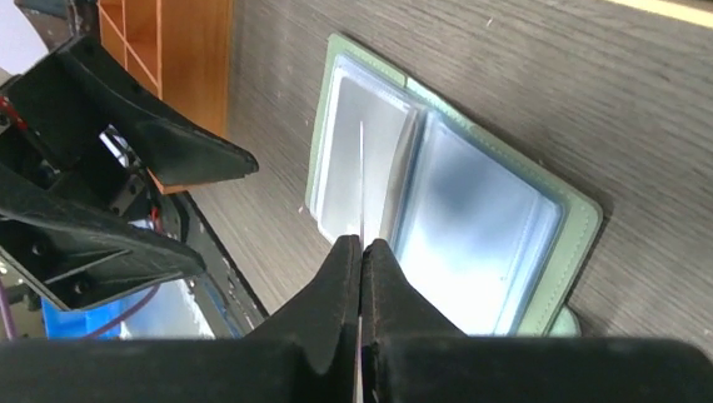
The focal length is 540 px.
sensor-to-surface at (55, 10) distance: 52.7 cm
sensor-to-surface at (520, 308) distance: 19.4 cm
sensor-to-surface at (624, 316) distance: 16.9 cm
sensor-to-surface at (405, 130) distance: 22.9 cm
